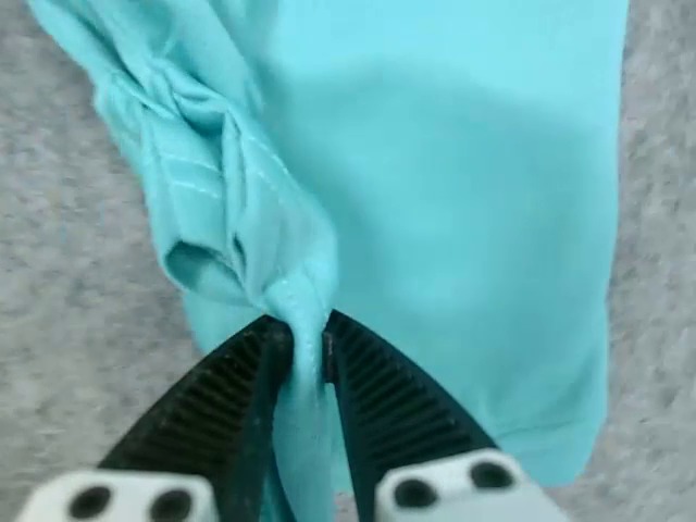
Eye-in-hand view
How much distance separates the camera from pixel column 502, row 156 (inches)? Depth: 5.3 inches.
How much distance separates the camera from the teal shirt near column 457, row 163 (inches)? Depth: 5.3 inches.
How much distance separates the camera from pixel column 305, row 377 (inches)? Depth: 4.7 inches.
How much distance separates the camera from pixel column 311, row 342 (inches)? Depth: 4.7 inches.
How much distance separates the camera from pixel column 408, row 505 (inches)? Depth: 2.9 inches.
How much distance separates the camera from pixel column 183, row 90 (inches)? Depth: 4.6 inches.
